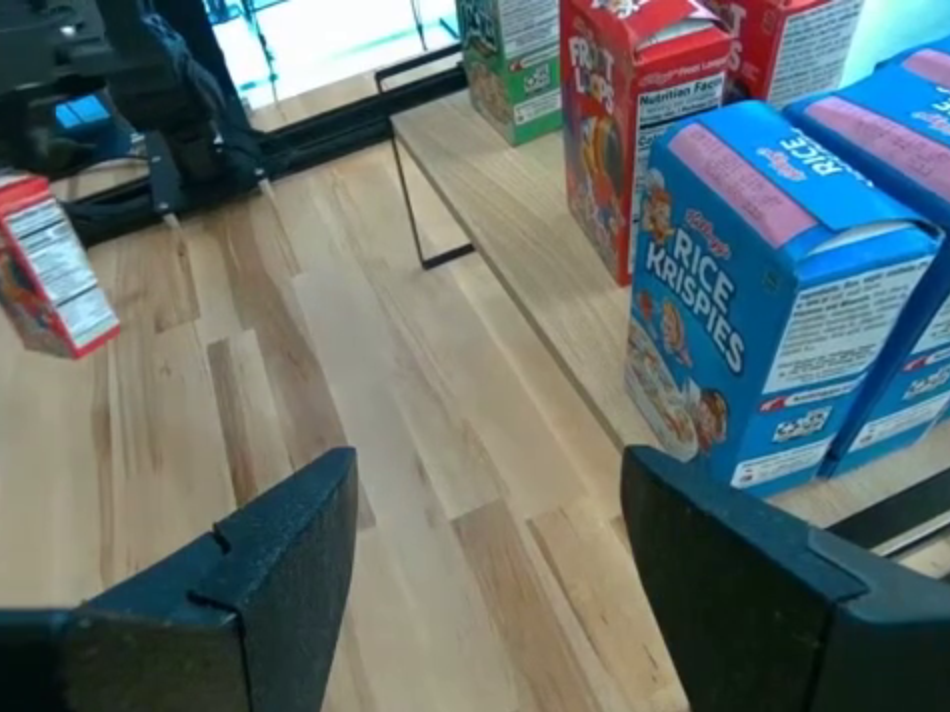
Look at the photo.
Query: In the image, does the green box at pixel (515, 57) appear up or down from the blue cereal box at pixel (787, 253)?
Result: Up
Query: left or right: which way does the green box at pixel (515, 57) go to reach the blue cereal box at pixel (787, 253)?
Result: Right
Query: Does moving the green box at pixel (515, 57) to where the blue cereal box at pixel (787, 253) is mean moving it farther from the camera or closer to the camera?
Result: Closer
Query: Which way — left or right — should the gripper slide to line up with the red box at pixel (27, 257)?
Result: Left
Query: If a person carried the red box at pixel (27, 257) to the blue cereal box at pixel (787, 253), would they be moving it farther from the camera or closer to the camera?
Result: Closer
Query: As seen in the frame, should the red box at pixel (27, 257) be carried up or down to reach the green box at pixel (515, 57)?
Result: Up
